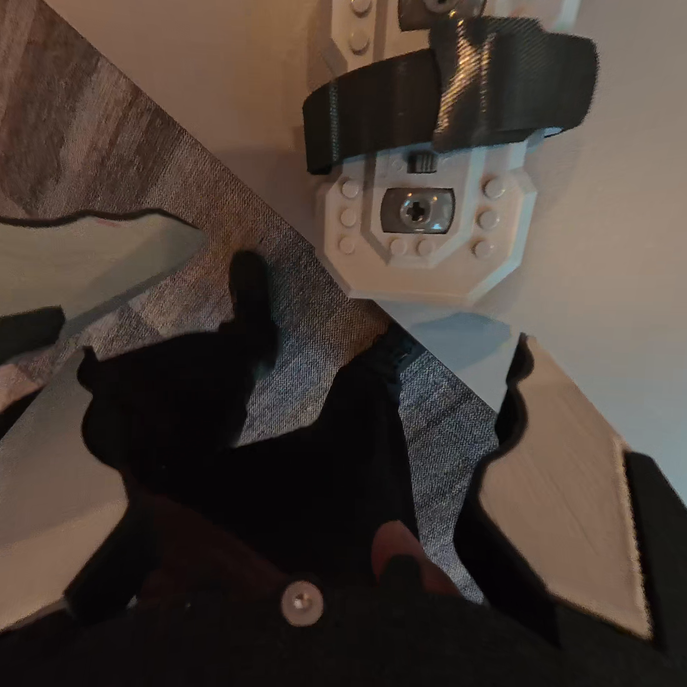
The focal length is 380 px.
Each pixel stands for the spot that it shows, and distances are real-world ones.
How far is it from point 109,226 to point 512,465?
0.110 m

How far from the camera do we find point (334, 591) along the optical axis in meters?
0.051

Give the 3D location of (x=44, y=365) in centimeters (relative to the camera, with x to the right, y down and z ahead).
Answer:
(-102.4, 8.2, 116.5)

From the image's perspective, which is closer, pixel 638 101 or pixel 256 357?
pixel 638 101

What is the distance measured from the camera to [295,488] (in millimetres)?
284

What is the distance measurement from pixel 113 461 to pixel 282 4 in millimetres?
282

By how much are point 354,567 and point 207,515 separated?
0.105 metres

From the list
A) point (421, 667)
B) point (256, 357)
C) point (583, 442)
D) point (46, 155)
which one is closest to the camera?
point (421, 667)

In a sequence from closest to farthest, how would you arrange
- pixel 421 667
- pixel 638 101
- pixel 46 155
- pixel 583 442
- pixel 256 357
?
1. pixel 421 667
2. pixel 583 442
3. pixel 638 101
4. pixel 256 357
5. pixel 46 155

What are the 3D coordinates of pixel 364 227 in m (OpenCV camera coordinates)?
(0.005, -0.035, 0.120)

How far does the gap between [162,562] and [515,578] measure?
16.1 cm

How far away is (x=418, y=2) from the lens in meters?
0.099

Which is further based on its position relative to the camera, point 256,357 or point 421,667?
point 256,357

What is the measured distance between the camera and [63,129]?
0.922 meters

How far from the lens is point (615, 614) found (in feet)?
0.186

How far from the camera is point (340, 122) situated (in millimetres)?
101

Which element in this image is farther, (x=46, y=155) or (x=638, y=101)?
(x=46, y=155)

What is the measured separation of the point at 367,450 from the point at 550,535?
0.337 meters

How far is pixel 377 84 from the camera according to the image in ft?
0.305

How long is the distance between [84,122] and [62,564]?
120.6 cm

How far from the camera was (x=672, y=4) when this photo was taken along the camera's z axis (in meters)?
0.123

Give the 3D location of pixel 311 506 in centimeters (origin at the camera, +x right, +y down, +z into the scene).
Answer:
(-2.6, 12.3, 27.1)

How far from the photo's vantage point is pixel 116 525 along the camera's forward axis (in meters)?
0.060
